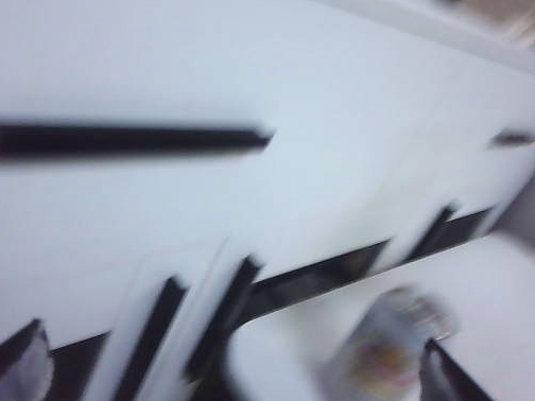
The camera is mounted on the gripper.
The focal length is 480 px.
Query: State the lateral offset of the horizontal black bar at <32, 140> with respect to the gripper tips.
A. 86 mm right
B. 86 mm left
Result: B
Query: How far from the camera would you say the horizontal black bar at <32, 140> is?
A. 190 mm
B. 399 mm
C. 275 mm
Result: A
